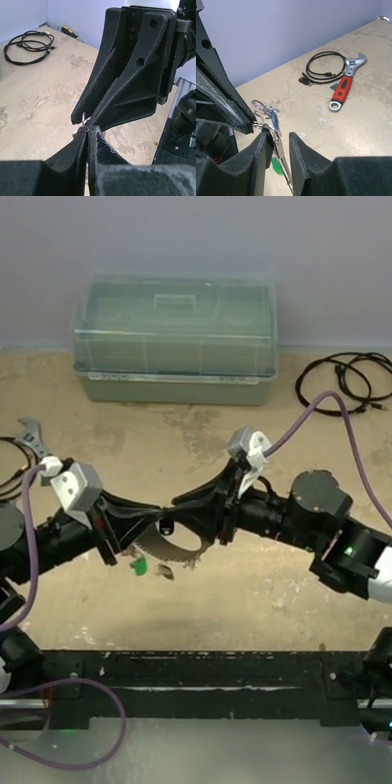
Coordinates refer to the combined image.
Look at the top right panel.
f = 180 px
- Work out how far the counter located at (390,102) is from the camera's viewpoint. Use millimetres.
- Maybe 481 millimetres.
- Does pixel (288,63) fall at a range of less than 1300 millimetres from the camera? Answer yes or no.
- yes
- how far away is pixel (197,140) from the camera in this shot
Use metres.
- It's 0.382 metres away.
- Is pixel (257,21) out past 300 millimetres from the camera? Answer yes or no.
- yes
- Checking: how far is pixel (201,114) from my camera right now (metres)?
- That's 0.163 metres.
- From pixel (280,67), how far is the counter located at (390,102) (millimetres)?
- Roughly 408 millimetres.
